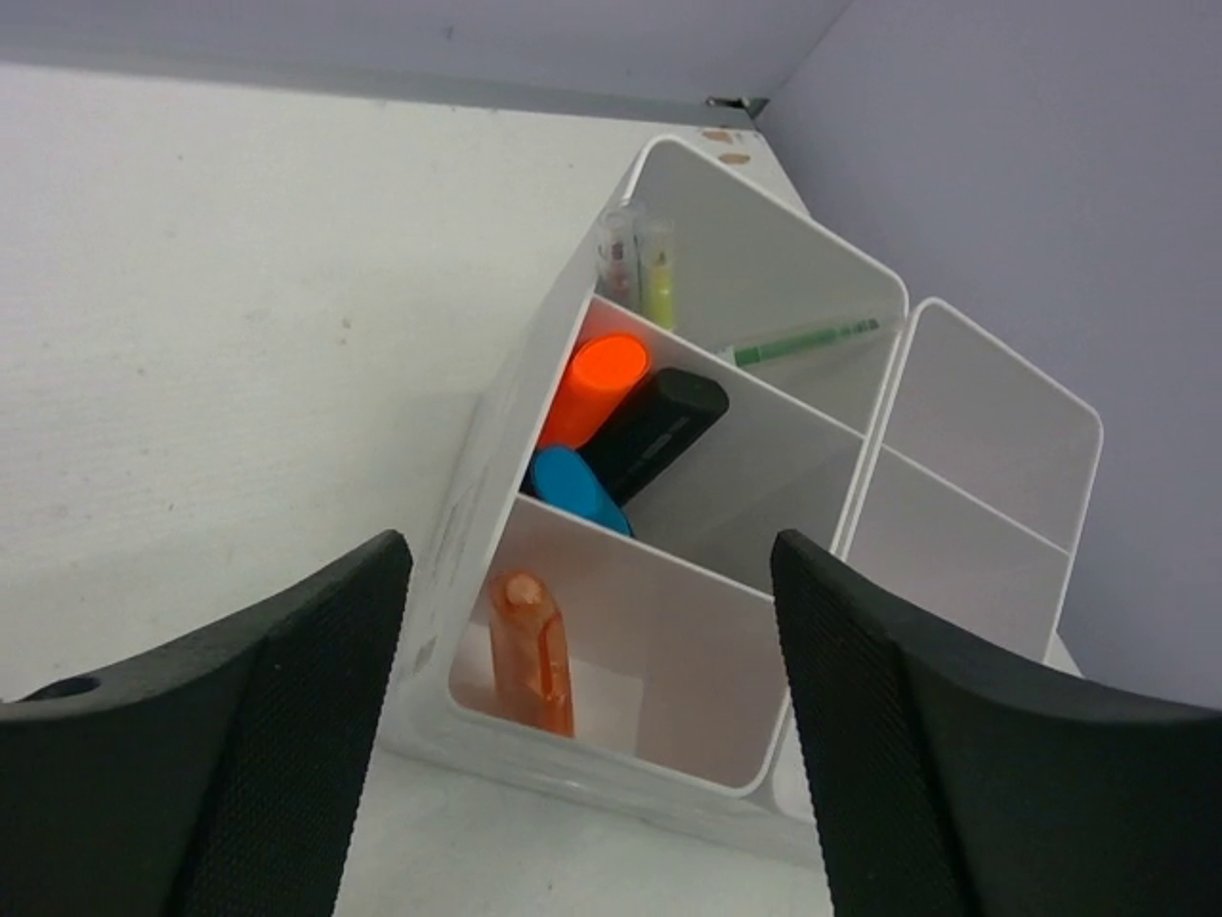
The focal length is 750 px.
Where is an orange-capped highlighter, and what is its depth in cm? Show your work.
Position in the image: (608, 363)
Edges: (565, 373), (610, 411)
Apparent span = √((610 - 565)² + (411 - 373)²) = 59 px
True span ≈ 1.5 cm
Depth = focal length · true span / apparent span = 750 · 1.5 / 59 = 19.1 cm
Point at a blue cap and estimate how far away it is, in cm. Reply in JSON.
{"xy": [562, 478], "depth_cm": 19.3}
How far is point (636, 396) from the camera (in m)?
0.20
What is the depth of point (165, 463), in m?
0.23
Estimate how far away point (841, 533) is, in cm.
21.2
